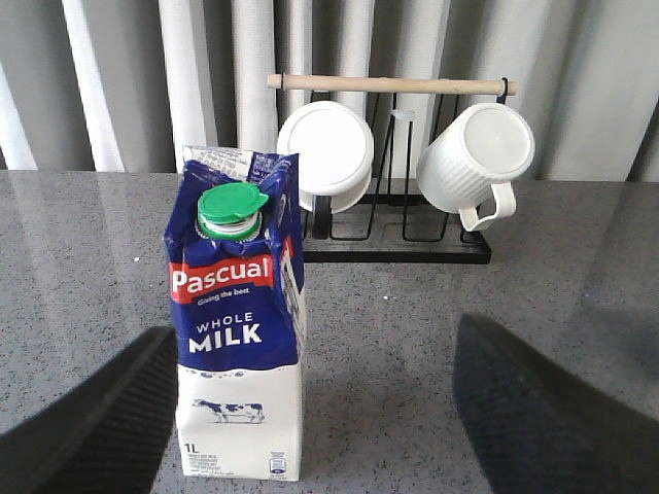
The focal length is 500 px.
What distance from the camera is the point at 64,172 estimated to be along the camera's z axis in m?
0.670

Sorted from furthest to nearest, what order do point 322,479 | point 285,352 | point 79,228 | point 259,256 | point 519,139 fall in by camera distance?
point 79,228
point 519,139
point 322,479
point 285,352
point 259,256

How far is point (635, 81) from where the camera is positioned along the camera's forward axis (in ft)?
2.156

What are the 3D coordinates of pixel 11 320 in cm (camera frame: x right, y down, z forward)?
(-27.1, 8.2, 43.4)

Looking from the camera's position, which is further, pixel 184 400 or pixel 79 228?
pixel 79 228

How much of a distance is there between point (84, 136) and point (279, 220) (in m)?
0.552

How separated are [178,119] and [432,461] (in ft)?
1.628

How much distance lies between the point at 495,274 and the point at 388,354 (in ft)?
0.564

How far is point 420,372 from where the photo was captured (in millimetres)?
409

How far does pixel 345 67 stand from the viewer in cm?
61.8

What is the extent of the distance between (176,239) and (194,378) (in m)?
0.078

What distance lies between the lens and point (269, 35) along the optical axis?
1.954 ft

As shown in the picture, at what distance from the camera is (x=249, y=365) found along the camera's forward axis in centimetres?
26.2

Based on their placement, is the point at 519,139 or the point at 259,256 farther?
the point at 519,139

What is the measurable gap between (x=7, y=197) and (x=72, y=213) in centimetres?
9.5

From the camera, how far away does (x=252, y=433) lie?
29.7 centimetres

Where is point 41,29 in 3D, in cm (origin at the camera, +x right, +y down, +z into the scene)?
(-34.2, -23.2, 60.4)

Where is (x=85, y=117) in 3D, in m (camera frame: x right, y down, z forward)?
(-0.323, -0.141, 0.674)

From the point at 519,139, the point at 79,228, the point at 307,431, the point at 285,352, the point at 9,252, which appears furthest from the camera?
the point at 79,228

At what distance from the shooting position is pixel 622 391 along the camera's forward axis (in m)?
0.402

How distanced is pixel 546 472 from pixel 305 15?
22.58 inches

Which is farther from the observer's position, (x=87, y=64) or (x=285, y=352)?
(x=87, y=64)

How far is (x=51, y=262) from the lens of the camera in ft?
1.655
